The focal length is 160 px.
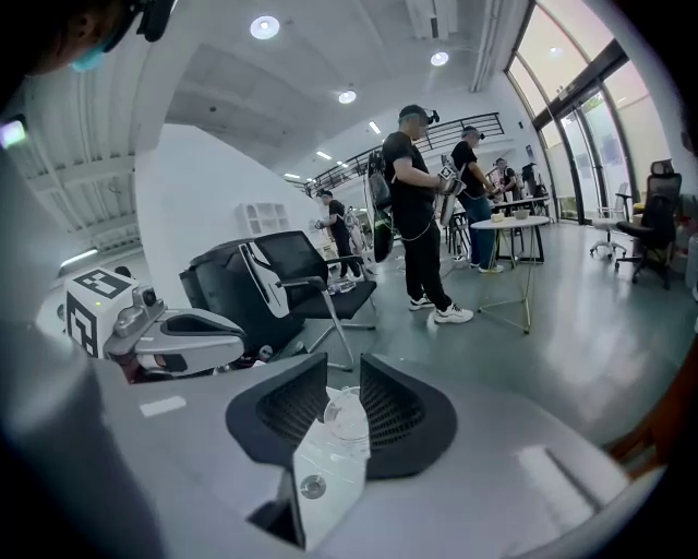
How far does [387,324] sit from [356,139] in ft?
21.96

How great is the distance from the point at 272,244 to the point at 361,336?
3.234ft

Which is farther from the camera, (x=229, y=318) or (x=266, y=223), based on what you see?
(x=266, y=223)

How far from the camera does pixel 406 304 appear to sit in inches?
62.52

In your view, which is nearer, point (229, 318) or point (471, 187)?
point (229, 318)

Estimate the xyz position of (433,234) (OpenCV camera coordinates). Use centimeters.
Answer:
(58.1, -27.0, 102.6)

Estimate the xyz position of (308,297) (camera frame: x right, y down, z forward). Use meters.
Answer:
(-0.288, 0.171, 1.191)

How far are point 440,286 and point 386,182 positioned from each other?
82.3 cm

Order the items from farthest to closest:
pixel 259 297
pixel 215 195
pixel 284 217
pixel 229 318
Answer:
pixel 284 217 > pixel 215 195 > pixel 259 297 > pixel 229 318

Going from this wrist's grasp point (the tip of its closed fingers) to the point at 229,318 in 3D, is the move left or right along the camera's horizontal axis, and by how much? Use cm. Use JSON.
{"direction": "left", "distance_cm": 95.0}

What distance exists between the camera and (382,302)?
1780 mm

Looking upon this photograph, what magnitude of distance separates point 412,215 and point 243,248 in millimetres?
1357

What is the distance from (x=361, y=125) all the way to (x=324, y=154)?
1.93 meters

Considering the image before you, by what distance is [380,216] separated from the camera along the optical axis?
1.17 meters

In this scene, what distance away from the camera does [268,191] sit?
10.202 feet

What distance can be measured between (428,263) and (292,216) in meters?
3.40

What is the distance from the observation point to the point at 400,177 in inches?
36.20

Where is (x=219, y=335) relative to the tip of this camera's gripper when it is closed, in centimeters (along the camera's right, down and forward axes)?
(-11.4, 0.5, 2.2)

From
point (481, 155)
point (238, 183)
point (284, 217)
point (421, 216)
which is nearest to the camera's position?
point (421, 216)

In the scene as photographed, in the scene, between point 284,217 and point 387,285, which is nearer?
point 387,285

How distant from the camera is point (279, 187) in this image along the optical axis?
11.122ft

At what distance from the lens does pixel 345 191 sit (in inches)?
228.80

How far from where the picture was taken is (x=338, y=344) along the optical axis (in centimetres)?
125.1

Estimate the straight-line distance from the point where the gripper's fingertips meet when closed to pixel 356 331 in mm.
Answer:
1365

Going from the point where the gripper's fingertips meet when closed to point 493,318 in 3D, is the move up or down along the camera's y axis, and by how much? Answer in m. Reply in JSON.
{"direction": "down", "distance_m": 0.265}

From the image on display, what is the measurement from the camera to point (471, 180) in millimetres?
1357

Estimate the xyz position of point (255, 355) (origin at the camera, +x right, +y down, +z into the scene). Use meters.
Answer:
(-0.777, 0.689, 1.218)
